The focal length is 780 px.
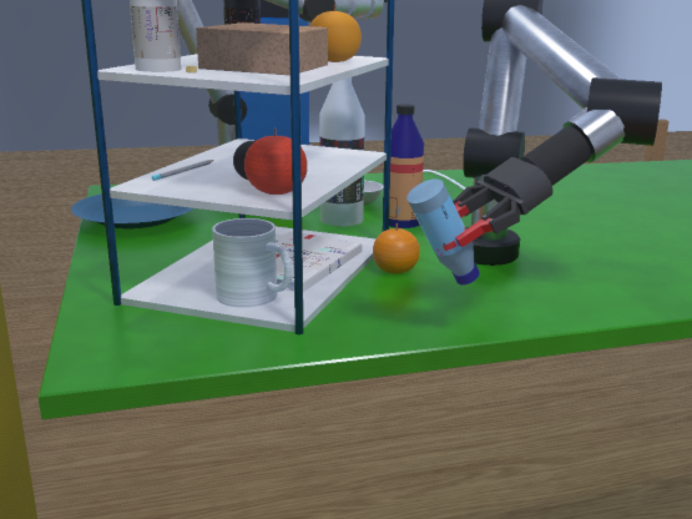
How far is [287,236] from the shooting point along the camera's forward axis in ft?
4.03

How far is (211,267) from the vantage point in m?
1.14

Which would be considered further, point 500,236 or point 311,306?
point 500,236

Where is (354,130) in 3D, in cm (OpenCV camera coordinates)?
(1.5, -21.5, 130.4)

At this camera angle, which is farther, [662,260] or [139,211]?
[139,211]

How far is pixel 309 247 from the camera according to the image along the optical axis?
1180 millimetres

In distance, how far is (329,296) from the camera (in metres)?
1.04

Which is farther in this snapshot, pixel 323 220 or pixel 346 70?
pixel 323 220

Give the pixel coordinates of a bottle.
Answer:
[443, 228]

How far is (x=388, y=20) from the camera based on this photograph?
1135mm

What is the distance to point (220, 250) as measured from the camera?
990 millimetres

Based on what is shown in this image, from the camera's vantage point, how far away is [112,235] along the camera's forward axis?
1.00 metres

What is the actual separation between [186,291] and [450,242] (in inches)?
15.12

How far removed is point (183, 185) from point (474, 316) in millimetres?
408

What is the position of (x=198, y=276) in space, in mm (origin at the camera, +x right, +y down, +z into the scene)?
(-203, 23, 1107)

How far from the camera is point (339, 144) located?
1305mm

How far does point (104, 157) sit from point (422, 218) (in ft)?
1.31

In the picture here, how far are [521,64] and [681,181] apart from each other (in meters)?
0.73

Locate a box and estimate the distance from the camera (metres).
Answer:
(259, 48), 0.942 metres
